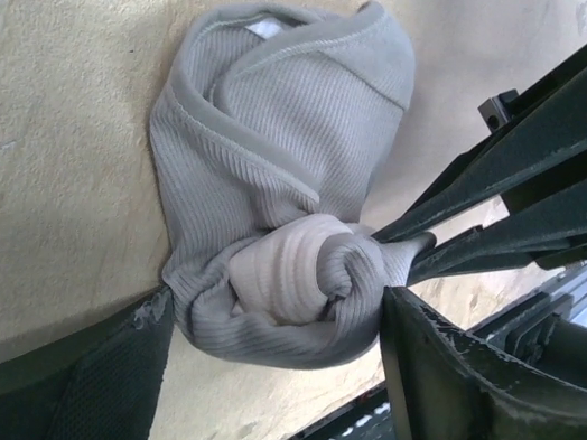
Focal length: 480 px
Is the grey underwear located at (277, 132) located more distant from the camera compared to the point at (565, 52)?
No
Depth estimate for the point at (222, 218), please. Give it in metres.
0.148 metres, roughly.
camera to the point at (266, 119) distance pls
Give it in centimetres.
The camera is 14.6 centimetres from the point at (266, 119).
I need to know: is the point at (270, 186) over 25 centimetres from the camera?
No
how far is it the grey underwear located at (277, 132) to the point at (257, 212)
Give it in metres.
About 0.025 metres.
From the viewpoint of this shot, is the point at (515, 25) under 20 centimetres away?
No
